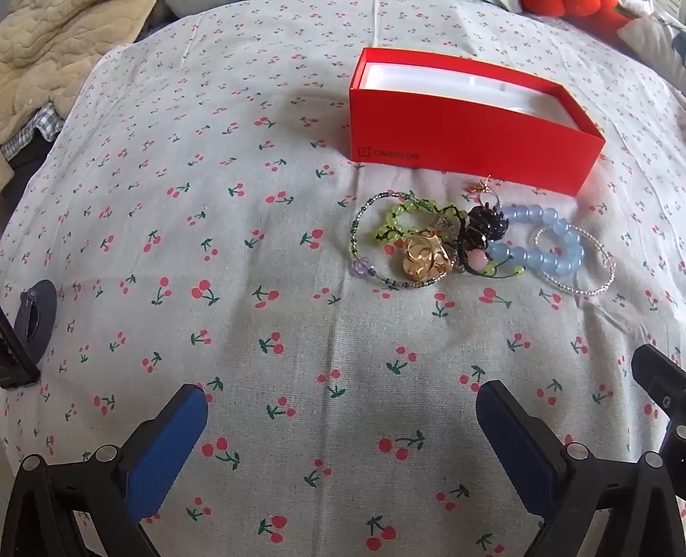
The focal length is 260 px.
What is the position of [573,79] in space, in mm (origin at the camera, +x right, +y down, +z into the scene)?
(344, -311, 294)

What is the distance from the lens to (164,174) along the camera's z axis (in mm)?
216

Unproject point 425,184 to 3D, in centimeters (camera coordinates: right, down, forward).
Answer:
(5.6, -7.0, 20.0)

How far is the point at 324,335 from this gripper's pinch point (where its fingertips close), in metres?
0.021

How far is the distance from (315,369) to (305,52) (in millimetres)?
364

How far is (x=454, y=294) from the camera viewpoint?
15.7cm

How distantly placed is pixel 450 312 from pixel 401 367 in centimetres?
4.0

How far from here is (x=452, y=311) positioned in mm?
151

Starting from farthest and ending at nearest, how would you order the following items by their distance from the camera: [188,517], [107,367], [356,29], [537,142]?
1. [356,29]
2. [537,142]
3. [107,367]
4. [188,517]

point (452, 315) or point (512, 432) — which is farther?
point (452, 315)

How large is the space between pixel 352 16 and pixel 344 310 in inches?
17.97

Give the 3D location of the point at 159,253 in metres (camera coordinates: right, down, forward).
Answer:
(-0.119, -0.023, 0.179)

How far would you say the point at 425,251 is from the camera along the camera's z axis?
16.2 centimetres

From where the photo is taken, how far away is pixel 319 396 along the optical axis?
130 millimetres

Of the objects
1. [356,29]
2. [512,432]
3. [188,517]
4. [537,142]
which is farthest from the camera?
[356,29]

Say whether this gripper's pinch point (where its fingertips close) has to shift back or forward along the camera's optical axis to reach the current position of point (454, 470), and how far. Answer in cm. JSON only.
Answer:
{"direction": "back", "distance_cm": 2.0}

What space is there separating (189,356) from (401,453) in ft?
0.362

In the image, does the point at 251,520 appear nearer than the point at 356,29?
Yes

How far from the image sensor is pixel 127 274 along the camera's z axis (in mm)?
173

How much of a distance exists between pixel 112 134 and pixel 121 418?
1.107 feet

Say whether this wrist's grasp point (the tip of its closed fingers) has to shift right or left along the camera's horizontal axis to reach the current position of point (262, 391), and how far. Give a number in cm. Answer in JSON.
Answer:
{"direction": "left", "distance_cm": 3.6}

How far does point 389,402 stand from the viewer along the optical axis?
127mm

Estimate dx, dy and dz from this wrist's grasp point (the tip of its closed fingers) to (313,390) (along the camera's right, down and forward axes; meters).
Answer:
(-0.013, 0.010, 0.001)

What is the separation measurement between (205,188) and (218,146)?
0.047 meters

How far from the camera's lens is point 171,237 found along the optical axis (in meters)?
0.185

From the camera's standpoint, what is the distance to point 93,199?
0.219m
